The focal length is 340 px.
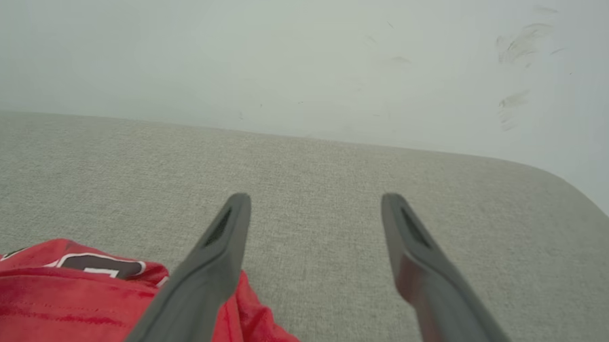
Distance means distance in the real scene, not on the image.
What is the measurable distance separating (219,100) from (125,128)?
8.83 inches

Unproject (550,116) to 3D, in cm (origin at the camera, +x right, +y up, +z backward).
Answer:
(43.8, 9.8, -57.5)

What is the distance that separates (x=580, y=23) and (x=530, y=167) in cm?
27.0

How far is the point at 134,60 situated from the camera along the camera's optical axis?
589 millimetres

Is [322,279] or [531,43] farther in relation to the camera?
[531,43]

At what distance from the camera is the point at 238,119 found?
62.9cm

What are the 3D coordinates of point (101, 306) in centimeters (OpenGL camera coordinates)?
(-9.2, -6.1, -14.7)

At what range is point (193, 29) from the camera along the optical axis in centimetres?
55.5

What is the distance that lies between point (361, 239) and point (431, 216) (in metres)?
0.078

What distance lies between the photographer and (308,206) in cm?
28.6

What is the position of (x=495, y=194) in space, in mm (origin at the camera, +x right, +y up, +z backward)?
(199, -24, -339)

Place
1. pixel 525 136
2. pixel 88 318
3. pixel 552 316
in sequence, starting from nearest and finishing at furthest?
pixel 88 318, pixel 552 316, pixel 525 136

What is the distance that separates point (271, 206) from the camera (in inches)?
11.10

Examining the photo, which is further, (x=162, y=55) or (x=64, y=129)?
(x=162, y=55)

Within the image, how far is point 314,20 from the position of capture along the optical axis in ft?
1.745

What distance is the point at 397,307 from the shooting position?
8.25 inches

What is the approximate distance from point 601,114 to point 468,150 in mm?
233

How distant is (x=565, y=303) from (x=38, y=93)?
848mm

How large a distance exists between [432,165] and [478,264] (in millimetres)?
158

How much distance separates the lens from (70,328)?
0.137m

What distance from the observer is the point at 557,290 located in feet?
0.762

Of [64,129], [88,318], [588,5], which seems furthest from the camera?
[588,5]

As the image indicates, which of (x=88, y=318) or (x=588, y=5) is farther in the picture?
(x=588, y=5)
